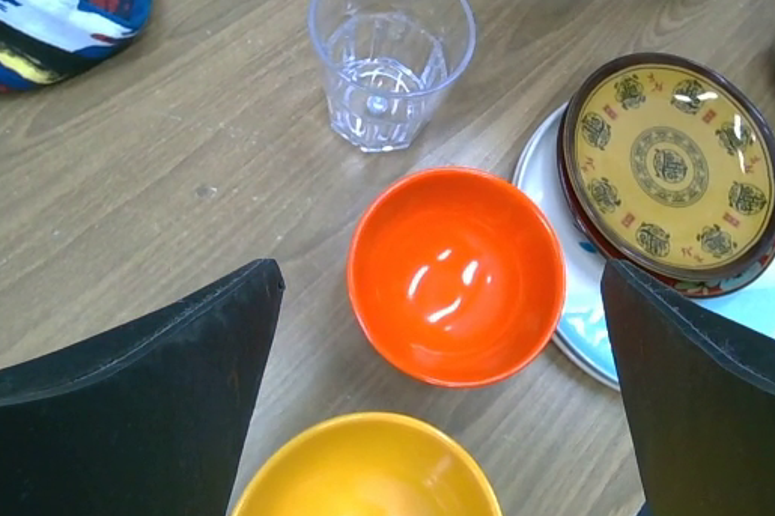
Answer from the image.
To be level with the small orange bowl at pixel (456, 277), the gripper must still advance 3.6 in.
